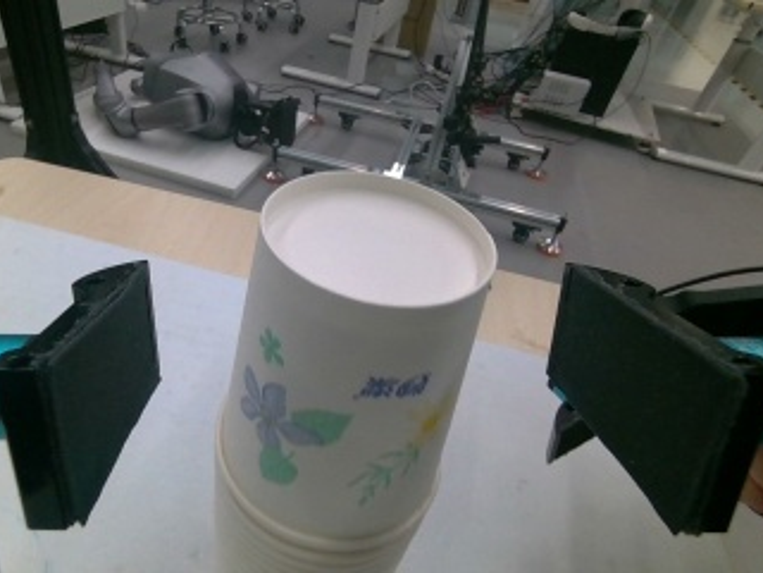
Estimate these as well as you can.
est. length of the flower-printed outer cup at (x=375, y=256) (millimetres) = 97
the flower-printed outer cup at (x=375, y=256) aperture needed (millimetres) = 52
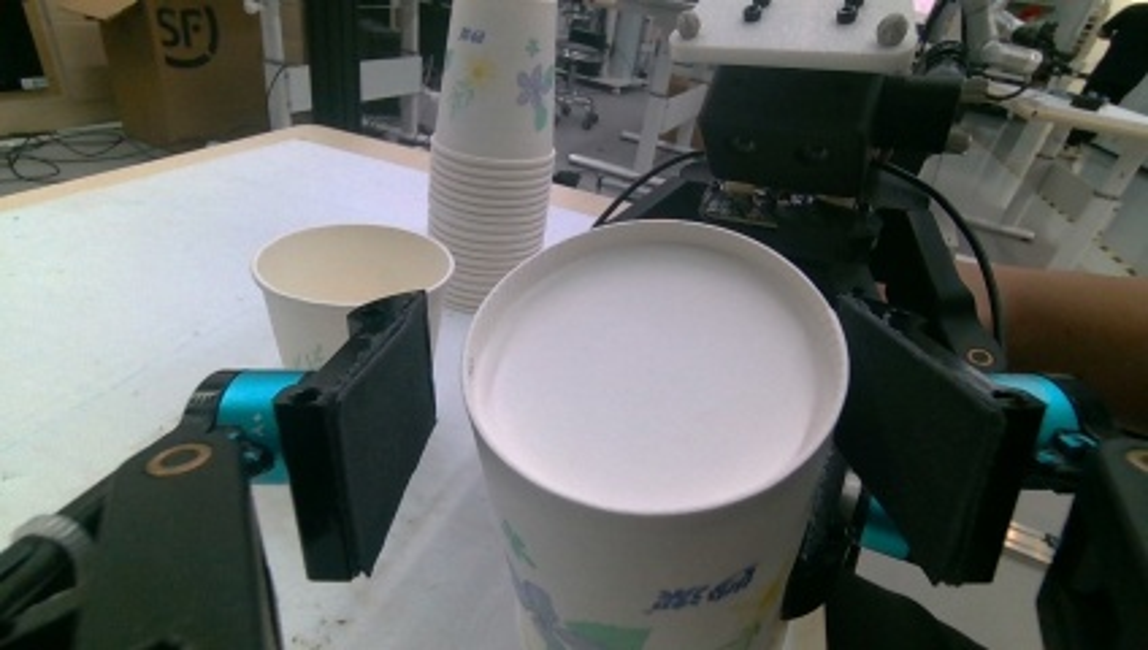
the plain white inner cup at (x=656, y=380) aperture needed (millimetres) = 48
